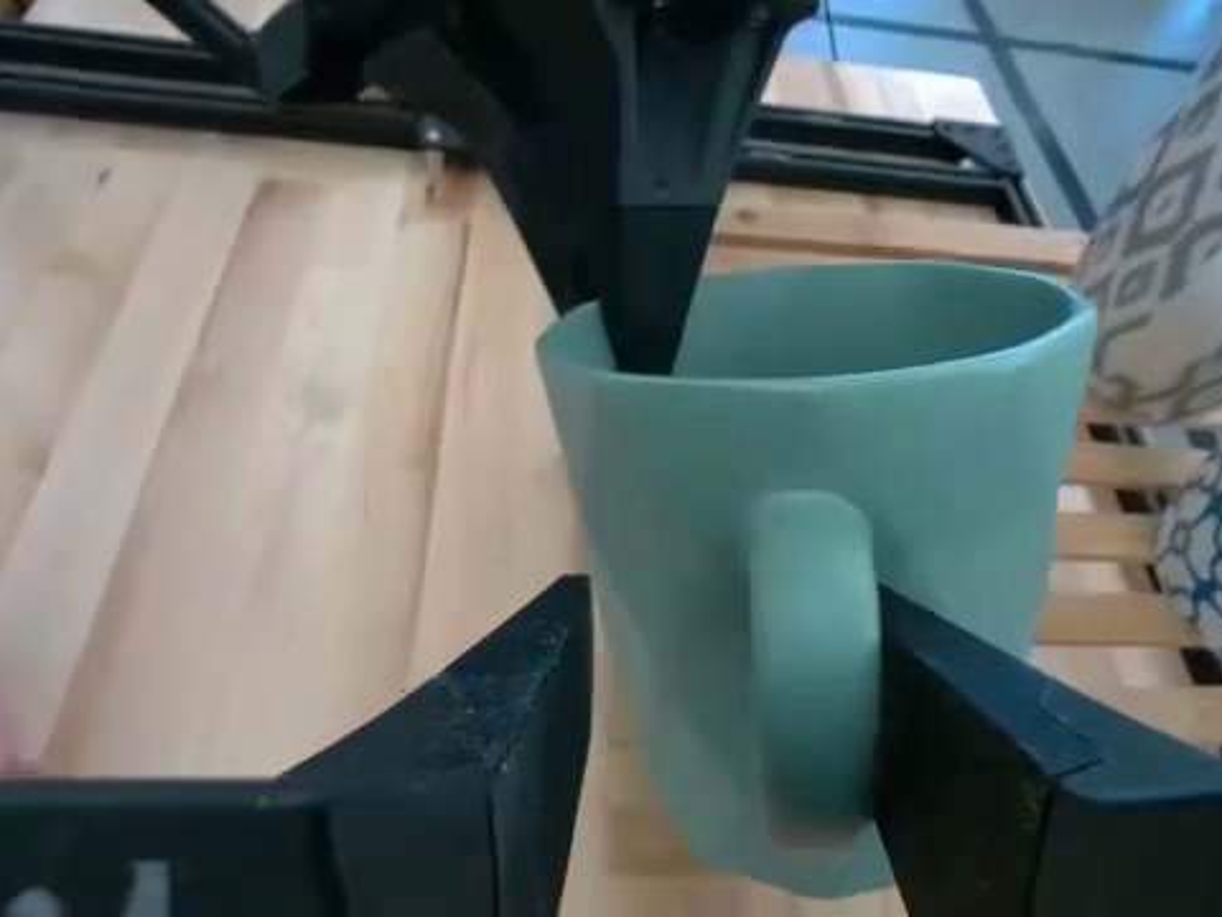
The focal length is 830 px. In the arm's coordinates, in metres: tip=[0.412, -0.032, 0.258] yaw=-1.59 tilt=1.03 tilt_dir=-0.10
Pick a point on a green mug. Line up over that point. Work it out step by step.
Green mug: at (833, 462)
Spot straight below the gripper: (722, 603)
Gap right in the image ≈ 0.008 m
Gap up in the image ≈ 0.006 m
Image right, in the arm's axes = (cos(yaw), sin(yaw)) = (cos(-1.59), sin(-1.59)) = (-0.019, -1.000)
Image up, in the arm's axes = (-sin(yaw), cos(yaw)) = (1.000, -0.019)
Move = gap right × image right + gap up × image up = 0.008 × (-0.019, -1.000) + 0.006 × (1.000, -0.019) = (0.006, -0.008) m
New position = tip + move = (0.412, -0.032) + (0.006, -0.008) = (0.418, -0.040) m
Distance to move = √(0.006² + (-0.008)²) = 0.010 m
Lined up already (within 0.02 m)? 0.010 < 0.02, so yes
